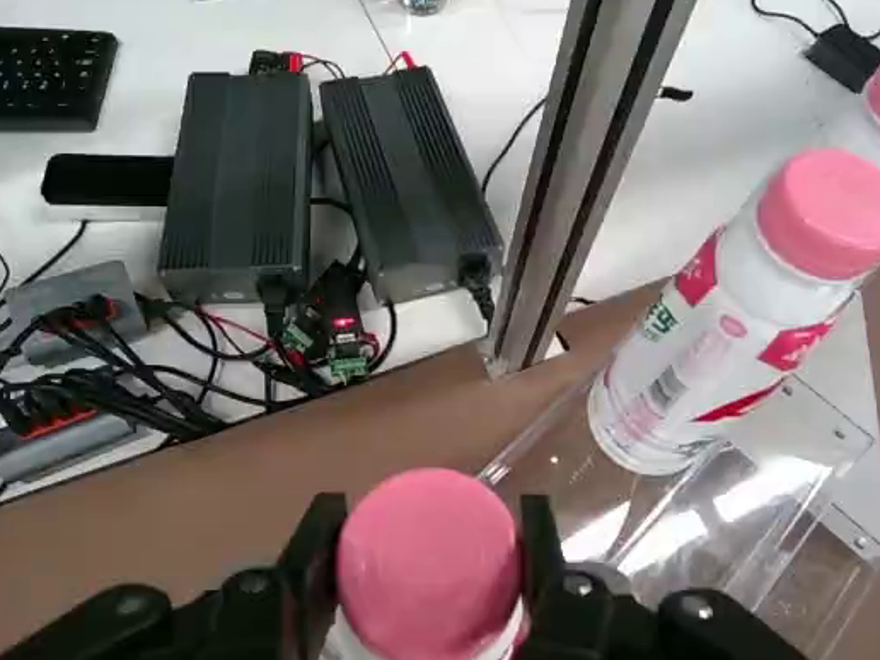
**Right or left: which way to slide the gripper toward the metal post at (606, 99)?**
right

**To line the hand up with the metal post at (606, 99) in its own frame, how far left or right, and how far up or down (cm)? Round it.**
7 to the right; 13 up

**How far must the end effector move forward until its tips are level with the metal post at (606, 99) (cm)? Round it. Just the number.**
17

